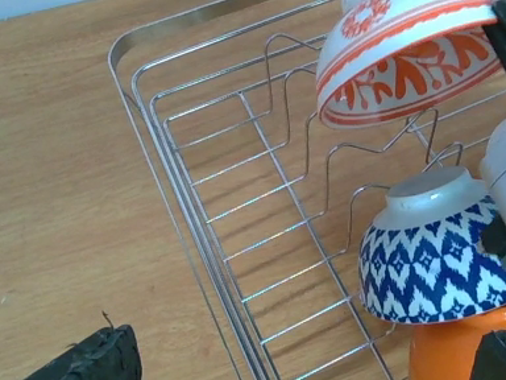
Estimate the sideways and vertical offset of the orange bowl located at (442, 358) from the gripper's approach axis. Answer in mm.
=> 69 millimeters right; 126 millimeters down
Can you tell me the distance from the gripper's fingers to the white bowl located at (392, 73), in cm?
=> 24.9 centimeters
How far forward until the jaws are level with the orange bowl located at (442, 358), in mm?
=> 125 millimeters
